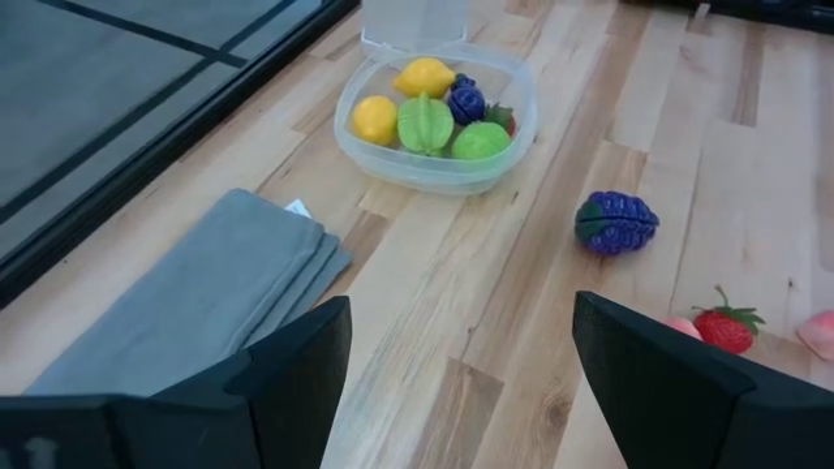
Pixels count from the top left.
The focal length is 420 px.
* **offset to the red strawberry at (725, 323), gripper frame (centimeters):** right 19 / down 9 / forward 14
